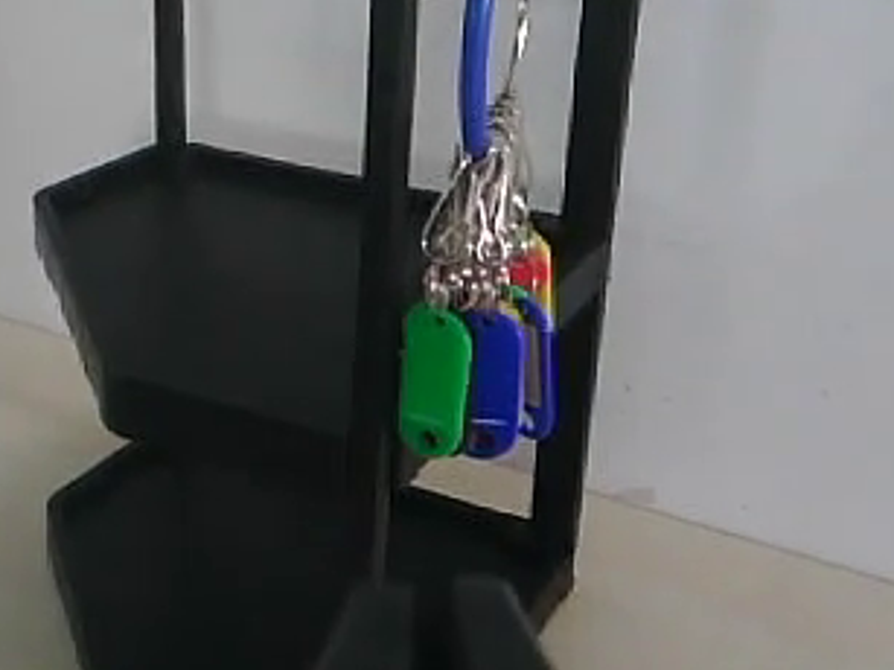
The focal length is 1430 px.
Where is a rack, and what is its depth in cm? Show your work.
Position in the image: (231, 286)
Edges: (37, 216), (605, 291)
Apparent size = √((605 − 37)² + (291 − 216)²) = 573 px
Real size ≈ 24.5 cm
Depth = focal length × real size ÷ apparent size = 1430 × 24.5 ÷ 573 = 61.1 cm
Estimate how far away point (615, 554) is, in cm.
72.8
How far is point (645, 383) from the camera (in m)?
0.746
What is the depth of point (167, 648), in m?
0.608
